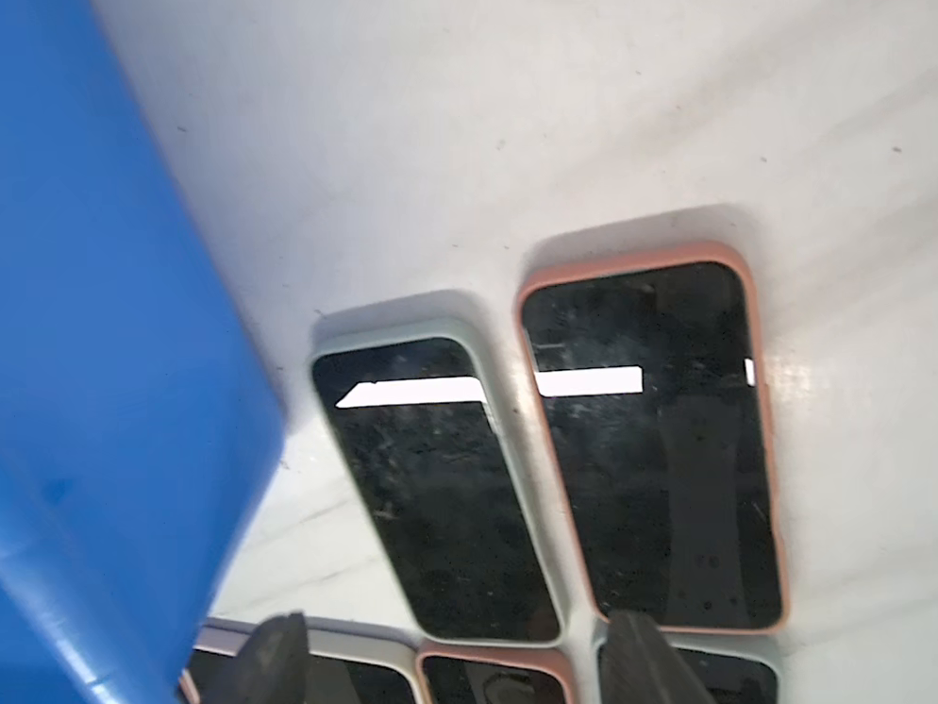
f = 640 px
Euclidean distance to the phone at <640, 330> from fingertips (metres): 0.127
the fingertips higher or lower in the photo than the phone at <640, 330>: lower
